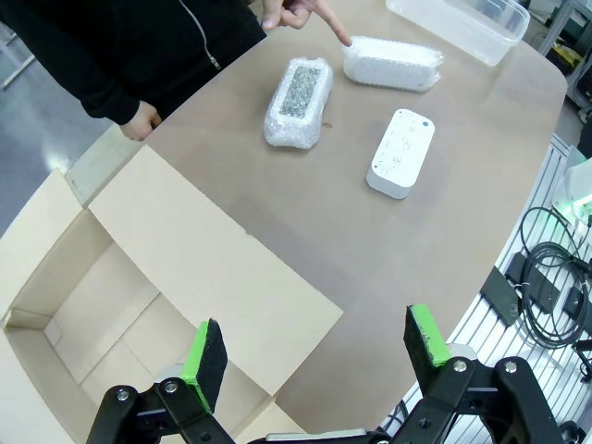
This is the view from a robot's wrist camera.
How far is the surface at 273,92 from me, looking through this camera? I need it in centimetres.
57.2 centimetres
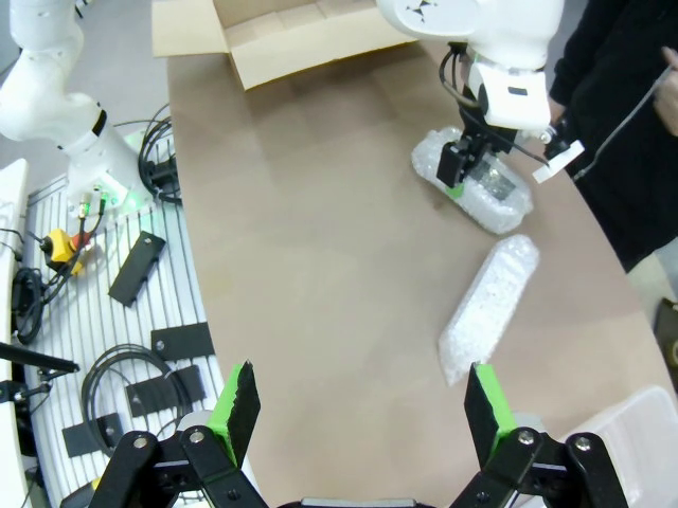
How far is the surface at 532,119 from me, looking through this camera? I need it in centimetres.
32.2 centimetres
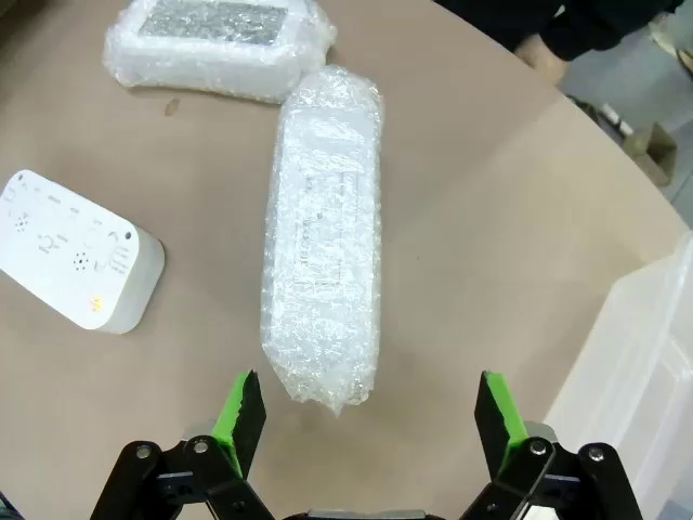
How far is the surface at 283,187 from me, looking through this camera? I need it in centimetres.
18.4 centimetres
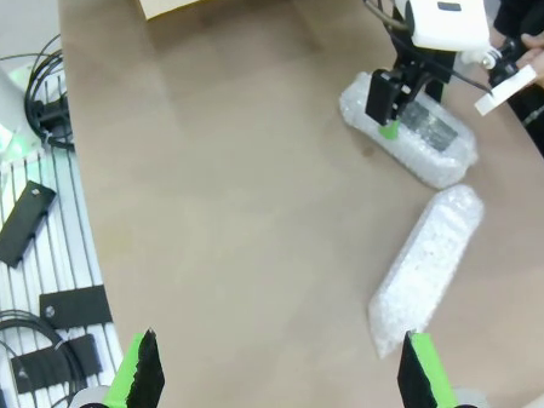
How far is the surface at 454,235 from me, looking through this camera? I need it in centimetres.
41.2 centimetres
